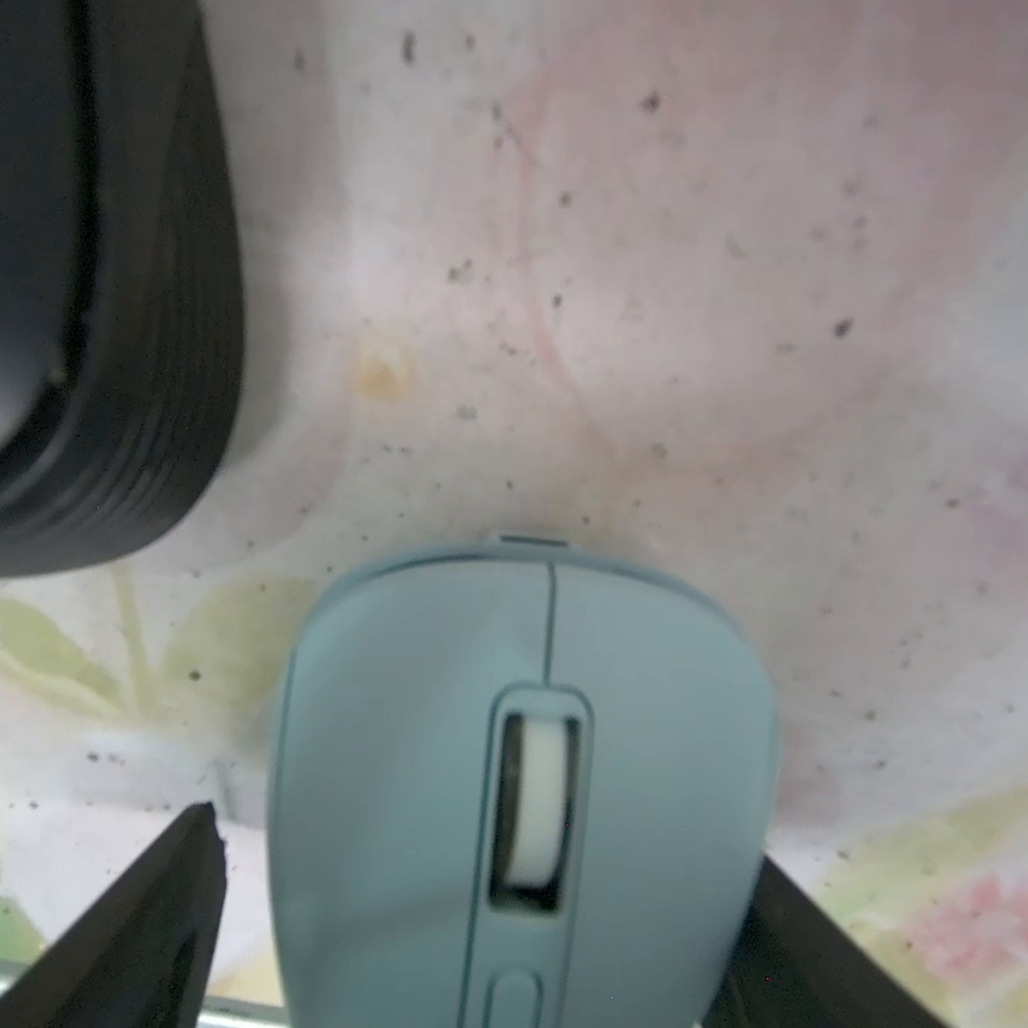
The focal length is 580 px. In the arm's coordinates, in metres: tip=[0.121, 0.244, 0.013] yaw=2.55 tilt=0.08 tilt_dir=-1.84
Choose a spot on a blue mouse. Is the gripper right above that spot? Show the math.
Blue mouse: pixel (527, 755)
Spot straight below the gripper: (445, 806)
Gap right in the image: about 0.008 m
Gap up in the image: about 0.039 m
Image right, in the arm's axes = (cos(yaw), sin(yaw)) = (cos(2.55), sin(2.55)) = (-0.830, 0.558)
Image up, in the arm's axes = (-sin(yaw), cos(yaw)) = (-0.558, -0.830)
Move = gap right * image right + gap up * image up = 0.008 * (-0.830, 0.558) + 0.039 * (-0.558, -0.830) = (-0.028, -0.028) m
Goal = tip + move = (0.121, 0.244) + (-0.028, -0.028) = (0.093, 0.216) m
Length of the move = sqrt((-0.028)^2 + (-0.028)^2) = 0.040 m
Lined up (within 0.02 m)? 0.040 >= 0.02, so no
